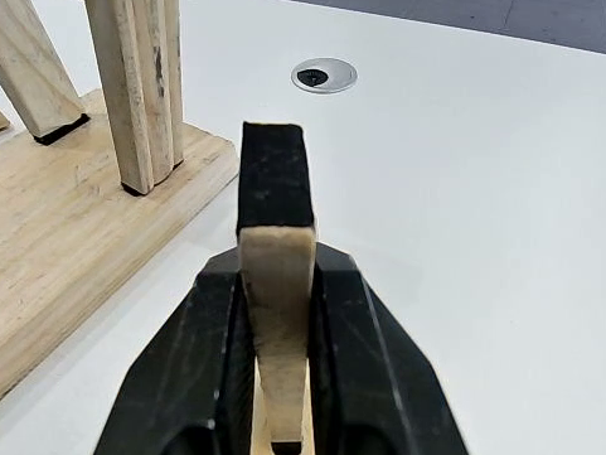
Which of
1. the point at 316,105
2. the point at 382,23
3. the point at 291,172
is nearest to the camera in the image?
the point at 291,172

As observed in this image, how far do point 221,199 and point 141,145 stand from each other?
0.185 ft

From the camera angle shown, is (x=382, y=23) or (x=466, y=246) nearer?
(x=466, y=246)

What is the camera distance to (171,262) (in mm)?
201

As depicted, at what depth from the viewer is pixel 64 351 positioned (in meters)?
0.17

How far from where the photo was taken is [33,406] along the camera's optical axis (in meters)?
0.16

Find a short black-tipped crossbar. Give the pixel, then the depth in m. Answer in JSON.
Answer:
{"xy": [277, 237], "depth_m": 0.064}

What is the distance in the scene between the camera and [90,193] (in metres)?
0.21

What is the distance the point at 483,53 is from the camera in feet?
1.05

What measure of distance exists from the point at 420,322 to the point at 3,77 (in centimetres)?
26.2

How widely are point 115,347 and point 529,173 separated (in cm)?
24.9

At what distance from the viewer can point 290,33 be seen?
1.155ft

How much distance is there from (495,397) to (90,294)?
18.7 cm

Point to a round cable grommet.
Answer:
(323, 74)

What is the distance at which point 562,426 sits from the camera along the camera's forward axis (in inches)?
6.09

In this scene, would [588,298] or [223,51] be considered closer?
[588,298]

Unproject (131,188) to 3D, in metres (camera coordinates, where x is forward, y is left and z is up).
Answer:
(0.208, 0.095, 0.022)

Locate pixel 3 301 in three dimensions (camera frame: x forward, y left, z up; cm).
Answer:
(16.4, 13.3, -3.3)

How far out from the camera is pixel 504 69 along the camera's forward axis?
12.07 inches
